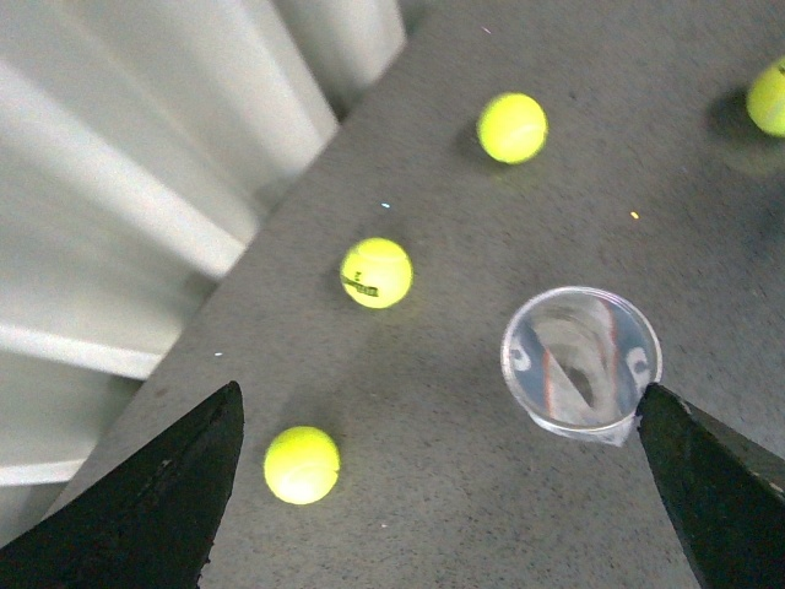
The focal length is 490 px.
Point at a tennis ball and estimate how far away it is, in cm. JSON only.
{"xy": [510, 123], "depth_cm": 48.1}
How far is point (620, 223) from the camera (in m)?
0.477
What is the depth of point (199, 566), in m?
0.085
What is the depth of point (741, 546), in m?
0.075
